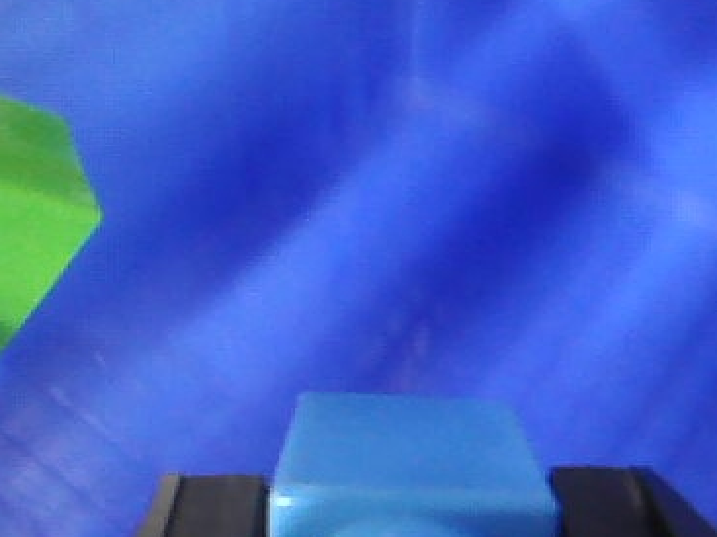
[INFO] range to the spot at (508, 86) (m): 0.490
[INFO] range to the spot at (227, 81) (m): 0.409
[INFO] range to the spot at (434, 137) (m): 0.494
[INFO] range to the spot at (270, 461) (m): 0.365
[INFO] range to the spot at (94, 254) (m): 0.400
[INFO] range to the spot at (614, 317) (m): 0.410
